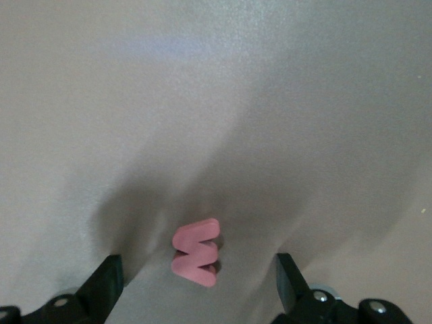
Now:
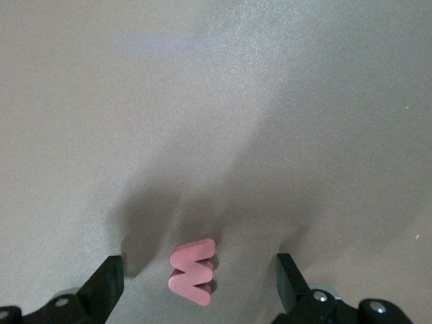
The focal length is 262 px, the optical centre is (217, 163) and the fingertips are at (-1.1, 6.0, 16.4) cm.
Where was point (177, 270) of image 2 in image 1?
[180, 252]
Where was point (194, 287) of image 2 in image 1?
[198, 268]
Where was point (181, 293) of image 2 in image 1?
[185, 275]
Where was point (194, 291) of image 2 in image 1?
[197, 272]
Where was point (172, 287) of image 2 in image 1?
[175, 270]
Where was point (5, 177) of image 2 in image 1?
out of view
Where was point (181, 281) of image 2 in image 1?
[184, 263]
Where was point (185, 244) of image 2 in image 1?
[187, 225]
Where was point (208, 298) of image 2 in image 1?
[212, 278]
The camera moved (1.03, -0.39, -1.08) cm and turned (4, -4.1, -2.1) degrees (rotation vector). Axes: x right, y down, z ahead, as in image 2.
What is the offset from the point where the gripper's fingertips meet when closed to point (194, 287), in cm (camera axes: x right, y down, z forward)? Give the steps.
Match in image 1: (198, 268)
Lens distortion: small
With the camera's turn undone = (198, 268) rotated by (-4, 4.1, 2.1) degrees = (212, 289)
Shift in x = 212 - 194 = 18 px
Pixels from centre = 212 - 217 = -5 px
Depth = (focal length * move right - pixels from centre * move ahead) / shift = (262 * 1.03 - (-5) * (-1.08)) / 18 = (269.86 - 5.4) / 18 = 264.46 / 18 = 14.7 cm
Right of the camera = (x - centre x) * depth / focal length = (194 - 217) * 14.7 / 262 = -1.3 cm
Down from the camera = (y - centre y) * depth / focal length = (287 - 163) * 14.7 / 262 = 7.0 cm
Offset = (right, down, depth) - fingertips = (-1.3, 7.0, 14.7) - (-1.1, 6.0, 16.4) = (-0.2, 1.0, -1.7) cm
Is that point where the fingertips would close? yes
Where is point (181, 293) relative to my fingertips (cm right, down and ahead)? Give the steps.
Match in image 1: (185, 275)
Lens distortion: small
With the camera's turn undone = (185, 275) rotated by (-4, 4.1, 2.1) degrees = (199, 296)
Shift in x = 199 - 181 = 18 px
Pixels from centre = 199 - 217 = -18 px
Depth = (focal length * move right - pixels from centre * move ahead) / shift = (262 * 1.03 - (-18) * (-1.08)) / 18 = (269.86 - 19.44) / 18 = 250.42 / 18 = 13.9 cm
Right of the camera = (x - centre x) * depth / focal length = (181 - 217) * 13.9 / 262 = -1.9 cm
Down from the camera = (y - centre y) * depth / focal length = (293 - 163) * 13.9 / 262 = 6.9 cm
Offset = (right, down, depth) - fingertips = (-1.9, 6.9, 13.9) - (-1.1, 6.0, 16.4) = (-0.8, 0.9, -2.5) cm
Is that point where the fingertips would close? maybe
